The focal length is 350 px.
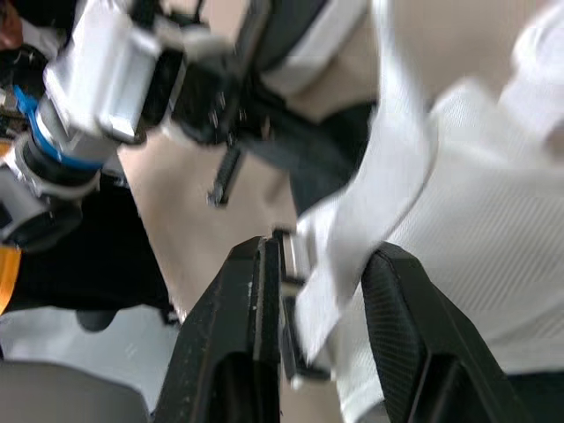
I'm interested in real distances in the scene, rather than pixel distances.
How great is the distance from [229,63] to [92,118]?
0.233ft

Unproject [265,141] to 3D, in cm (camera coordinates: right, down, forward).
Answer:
(-0.9, -3.7, 17.9)

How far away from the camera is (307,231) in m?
0.18

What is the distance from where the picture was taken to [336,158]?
16.8 centimetres

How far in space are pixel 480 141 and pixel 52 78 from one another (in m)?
0.25

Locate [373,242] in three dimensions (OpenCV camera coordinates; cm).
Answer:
(2.1, 0.7, 8.3)

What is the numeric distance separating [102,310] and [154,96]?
2.743 feet

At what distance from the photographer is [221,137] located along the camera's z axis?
0.18 metres

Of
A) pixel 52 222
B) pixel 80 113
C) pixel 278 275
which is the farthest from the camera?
pixel 52 222

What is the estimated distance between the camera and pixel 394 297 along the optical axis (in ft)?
0.23

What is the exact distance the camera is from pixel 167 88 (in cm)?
16.2

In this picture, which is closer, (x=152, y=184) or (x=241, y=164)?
(x=241, y=164)

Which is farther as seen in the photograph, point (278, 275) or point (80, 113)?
point (80, 113)

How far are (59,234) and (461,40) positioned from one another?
14.00 inches

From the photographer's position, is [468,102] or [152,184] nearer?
[468,102]

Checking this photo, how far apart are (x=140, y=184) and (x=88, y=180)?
3.11 inches

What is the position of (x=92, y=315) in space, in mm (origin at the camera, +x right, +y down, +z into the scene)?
(-517, 274, 931)

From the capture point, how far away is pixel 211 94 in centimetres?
16.8

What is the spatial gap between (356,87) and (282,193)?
3.25 inches

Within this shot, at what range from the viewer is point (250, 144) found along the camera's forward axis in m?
0.18

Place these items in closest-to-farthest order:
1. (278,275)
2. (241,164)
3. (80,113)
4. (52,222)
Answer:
(278,275) → (80,113) → (241,164) → (52,222)

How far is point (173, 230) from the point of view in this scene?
0.31 meters

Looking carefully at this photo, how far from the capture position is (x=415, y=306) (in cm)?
6.6
